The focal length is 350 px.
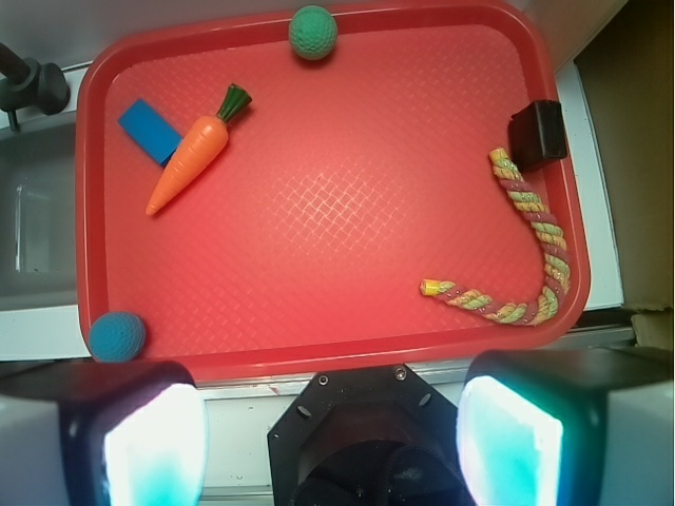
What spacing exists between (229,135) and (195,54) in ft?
0.290

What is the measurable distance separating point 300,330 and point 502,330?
165 millimetres

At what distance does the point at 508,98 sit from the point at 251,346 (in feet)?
1.035

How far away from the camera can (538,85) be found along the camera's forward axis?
0.294m

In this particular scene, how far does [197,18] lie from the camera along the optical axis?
0.303 metres

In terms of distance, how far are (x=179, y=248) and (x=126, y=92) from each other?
15.8 centimetres

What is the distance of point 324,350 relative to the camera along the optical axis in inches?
11.00

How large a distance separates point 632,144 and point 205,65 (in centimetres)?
38.1

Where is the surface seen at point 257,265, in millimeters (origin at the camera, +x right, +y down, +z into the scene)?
(-53, 6, 295)

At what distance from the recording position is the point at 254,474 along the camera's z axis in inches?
11.05

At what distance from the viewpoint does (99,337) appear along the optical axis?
0.861ft

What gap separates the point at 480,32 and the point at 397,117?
0.395 ft

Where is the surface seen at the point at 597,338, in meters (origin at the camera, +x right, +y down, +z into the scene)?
(0.242, 0.071, 0.286)

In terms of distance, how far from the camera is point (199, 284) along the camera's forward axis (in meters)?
0.294

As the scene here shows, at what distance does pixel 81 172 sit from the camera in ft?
0.951

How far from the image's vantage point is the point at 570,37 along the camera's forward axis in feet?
0.891

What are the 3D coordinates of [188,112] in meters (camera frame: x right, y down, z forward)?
(-0.119, -0.132, 0.307)

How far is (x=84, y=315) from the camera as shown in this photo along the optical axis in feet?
0.910
